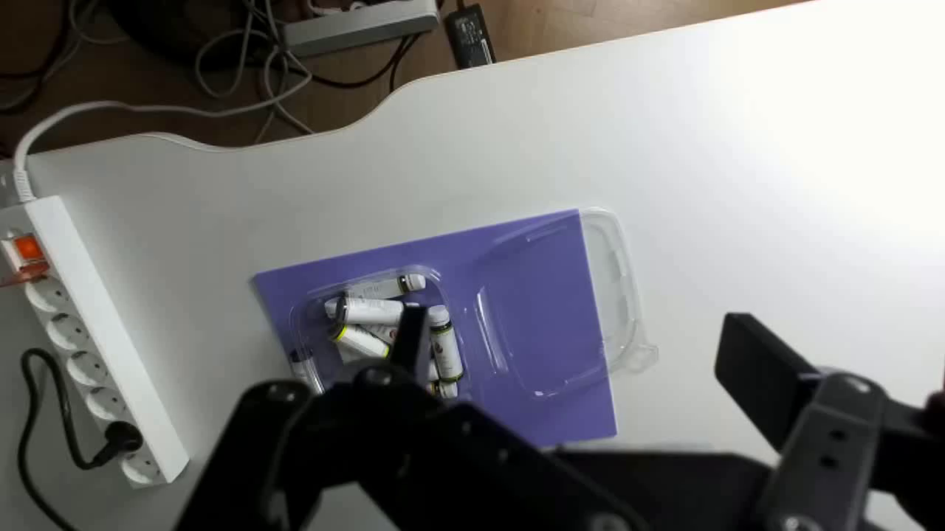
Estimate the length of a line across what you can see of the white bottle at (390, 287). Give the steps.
Actual size ≈ 7.5 cm
Edge pixels: (347, 295), (425, 281)
Apparent size = sqrt((425 - 347)^2 + (295 - 281)^2) = 79 px
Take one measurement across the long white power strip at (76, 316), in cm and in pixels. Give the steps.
Actual size ≈ 32.2 cm
Edge pixels: (20, 205), (162, 483)
Apparent size = sqrt((162 - 20)^2 + (483 - 205)^2) = 312 px
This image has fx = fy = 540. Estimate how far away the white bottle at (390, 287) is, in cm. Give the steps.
Depth = focal length * actual size / apparent size = 540 * 7.5 / 79 = 51.3 cm
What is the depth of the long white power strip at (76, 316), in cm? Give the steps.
Depth = focal length * actual size / apparent size = 540 * 32.2 / 312 = 55.7 cm
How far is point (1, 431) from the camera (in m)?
0.632
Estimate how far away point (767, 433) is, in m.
0.135
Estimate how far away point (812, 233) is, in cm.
51.1
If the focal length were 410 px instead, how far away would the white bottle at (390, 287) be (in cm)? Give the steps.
Depth = focal length * actual size / apparent size = 410 * 7.5 / 79 = 38.9 cm
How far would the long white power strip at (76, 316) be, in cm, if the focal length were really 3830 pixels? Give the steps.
Depth = focal length * actual size / apparent size = 3830 * 32.2 / 312 = 395.3 cm
